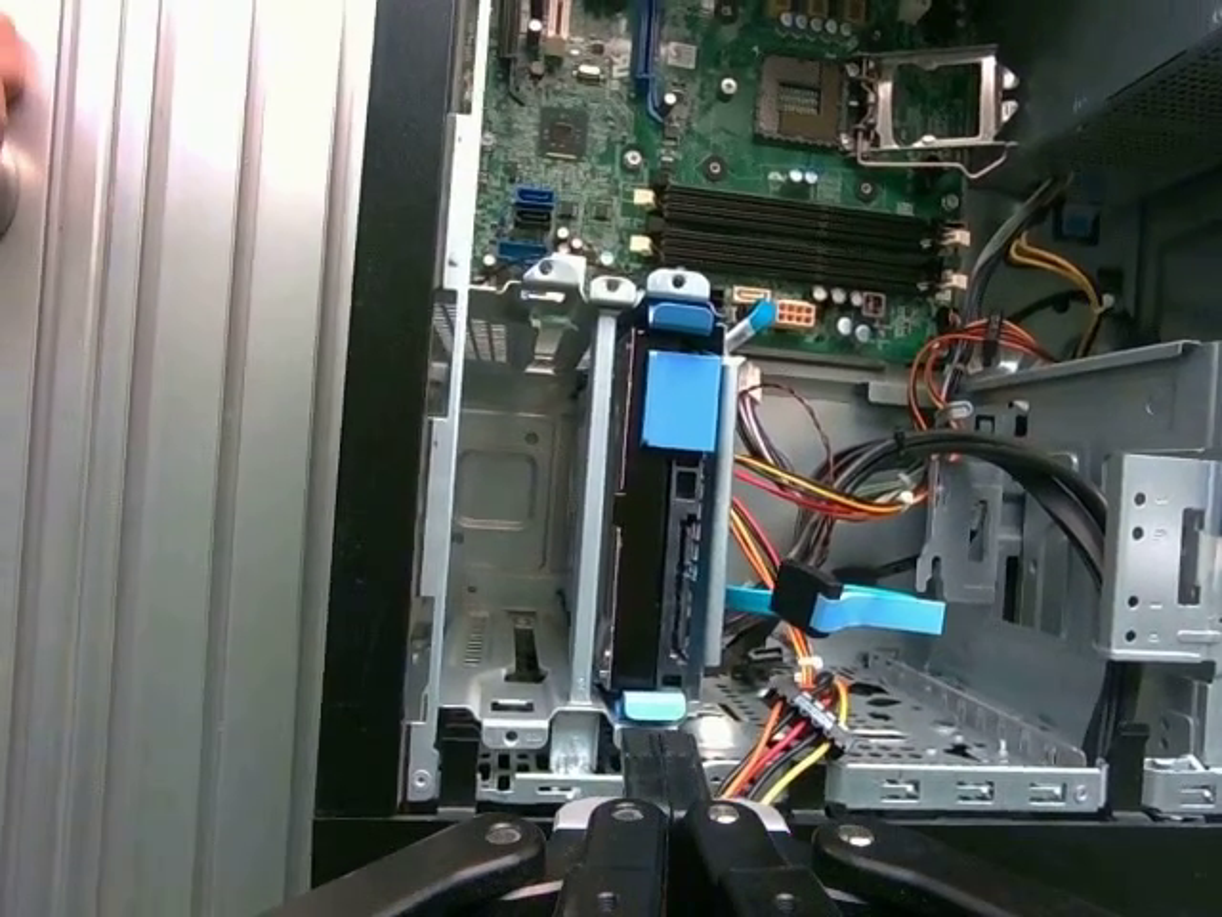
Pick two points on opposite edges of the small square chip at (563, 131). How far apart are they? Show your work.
True size ≈ 2.2 cm
Endpoints: (562, 157), (565, 109)
Apparent size = sqrt((565 - 562)^2 + (157 - 109)^2) = 48 px
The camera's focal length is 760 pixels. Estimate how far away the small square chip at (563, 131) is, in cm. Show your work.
Distance from the camera = focal length * true size / apparent size = 760 * 2.2 / 48 = 34.8 cm
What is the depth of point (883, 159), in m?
0.360
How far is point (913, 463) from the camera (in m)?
0.330
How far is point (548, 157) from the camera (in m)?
0.340
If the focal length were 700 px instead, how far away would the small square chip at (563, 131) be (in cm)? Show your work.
Distance from the camera = focal length * true size / apparent size = 700 * 2.2 / 48 = 32.1 cm
